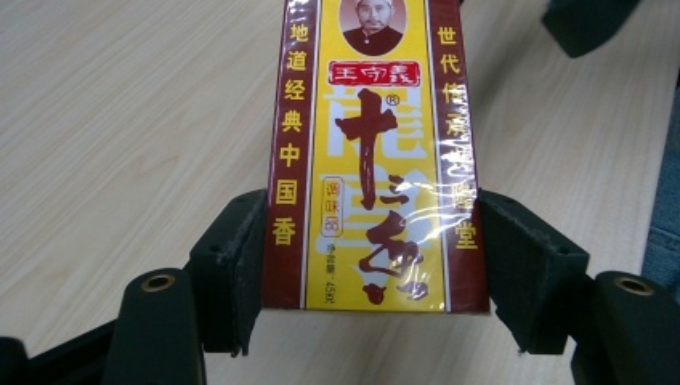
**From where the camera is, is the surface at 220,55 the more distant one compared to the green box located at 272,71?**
I don't see the green box anywhere in the frame.

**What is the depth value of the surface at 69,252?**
Its depth is about 0.186 meters.

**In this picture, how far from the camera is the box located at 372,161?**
About 0.088 meters from the camera.

